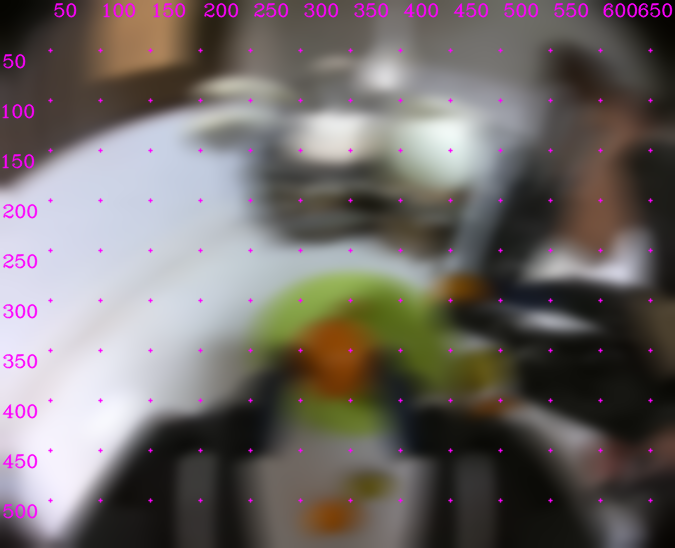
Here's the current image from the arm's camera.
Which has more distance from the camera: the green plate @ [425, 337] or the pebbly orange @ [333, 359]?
green plate

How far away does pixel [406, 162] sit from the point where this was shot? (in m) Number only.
0.289

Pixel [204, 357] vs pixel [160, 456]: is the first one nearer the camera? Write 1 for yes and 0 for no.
0

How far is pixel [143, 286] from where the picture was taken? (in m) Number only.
0.325

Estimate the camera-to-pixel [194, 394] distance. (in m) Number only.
0.228

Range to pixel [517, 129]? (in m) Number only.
0.322

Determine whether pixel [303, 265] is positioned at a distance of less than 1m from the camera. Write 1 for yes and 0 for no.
1

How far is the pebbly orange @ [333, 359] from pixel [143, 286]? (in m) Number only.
0.368

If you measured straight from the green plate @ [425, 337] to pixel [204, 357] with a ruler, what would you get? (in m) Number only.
0.261

